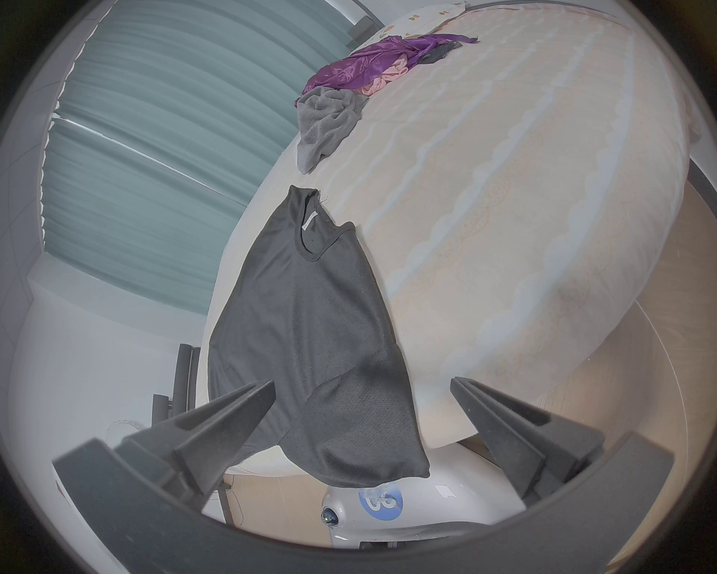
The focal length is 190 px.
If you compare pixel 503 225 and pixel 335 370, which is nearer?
pixel 503 225

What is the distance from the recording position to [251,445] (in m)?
0.211

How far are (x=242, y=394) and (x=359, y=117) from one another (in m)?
0.488

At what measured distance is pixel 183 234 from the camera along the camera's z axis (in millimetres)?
1396

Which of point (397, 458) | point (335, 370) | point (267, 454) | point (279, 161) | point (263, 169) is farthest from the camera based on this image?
point (263, 169)

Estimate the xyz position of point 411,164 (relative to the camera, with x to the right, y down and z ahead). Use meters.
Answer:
(0.056, -0.130, 0.181)

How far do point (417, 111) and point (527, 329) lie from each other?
29.3 cm

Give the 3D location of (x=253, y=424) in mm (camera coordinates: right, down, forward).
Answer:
(-47, 62, 69)

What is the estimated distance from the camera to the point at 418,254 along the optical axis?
144mm

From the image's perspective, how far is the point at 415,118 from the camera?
0.201 metres

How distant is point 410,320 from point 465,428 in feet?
0.260

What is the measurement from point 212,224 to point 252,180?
567mm

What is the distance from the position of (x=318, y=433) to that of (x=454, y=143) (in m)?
0.298

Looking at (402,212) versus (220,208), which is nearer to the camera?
(402,212)

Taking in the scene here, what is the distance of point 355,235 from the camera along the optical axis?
0.199m

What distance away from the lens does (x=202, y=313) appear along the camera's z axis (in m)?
2.172

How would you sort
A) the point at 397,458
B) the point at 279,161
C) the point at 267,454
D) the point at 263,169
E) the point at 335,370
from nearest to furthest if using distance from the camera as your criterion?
1. the point at 397,458
2. the point at 335,370
3. the point at 267,454
4. the point at 279,161
5. the point at 263,169

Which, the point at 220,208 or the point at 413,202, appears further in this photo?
the point at 220,208

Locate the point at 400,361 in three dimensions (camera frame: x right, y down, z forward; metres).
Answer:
(0.028, 0.051, 0.125)

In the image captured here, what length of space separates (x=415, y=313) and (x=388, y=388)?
2.15 inches

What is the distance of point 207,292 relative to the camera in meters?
1.981

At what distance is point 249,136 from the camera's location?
108.2cm

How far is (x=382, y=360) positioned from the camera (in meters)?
0.129
